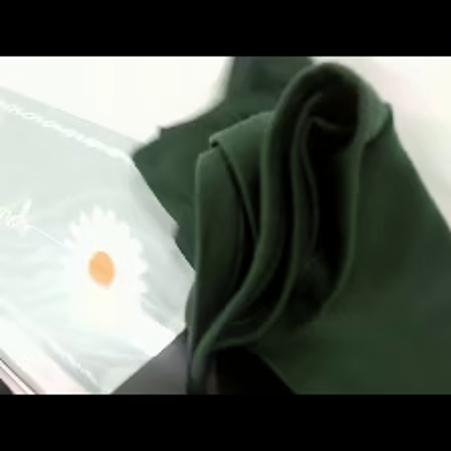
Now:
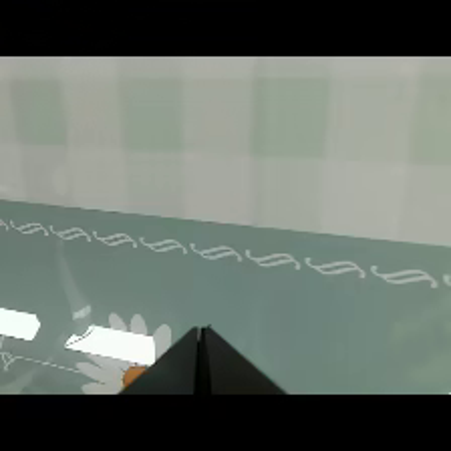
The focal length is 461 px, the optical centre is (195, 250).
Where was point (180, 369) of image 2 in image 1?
on the gripper
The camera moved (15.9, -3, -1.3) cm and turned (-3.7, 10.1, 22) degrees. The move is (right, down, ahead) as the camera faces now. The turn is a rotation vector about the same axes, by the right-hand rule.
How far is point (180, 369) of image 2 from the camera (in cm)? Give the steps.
Match in image 1: it moves with the camera, so can't triangulate
Estimated depth ≈ 14.9 cm
